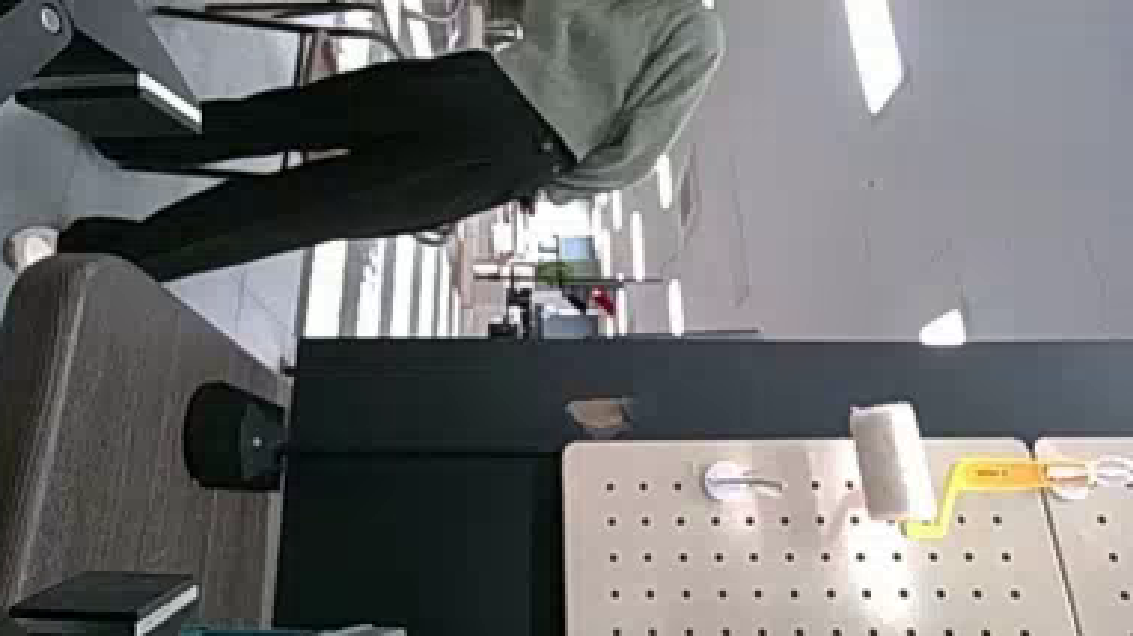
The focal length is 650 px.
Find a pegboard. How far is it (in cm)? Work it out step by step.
Pixel: (777, 598)
Edge pixels: (566, 576), (1060, 576)
Span in the image = 1060 - 566 = 494 px
True span ≈ 39.4 cm
Depth = focal length * true span / span in the image = 650 * 39.4 / 494 = 51.8 cm
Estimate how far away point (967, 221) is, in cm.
261.4
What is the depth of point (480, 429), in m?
0.582
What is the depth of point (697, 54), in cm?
107.8
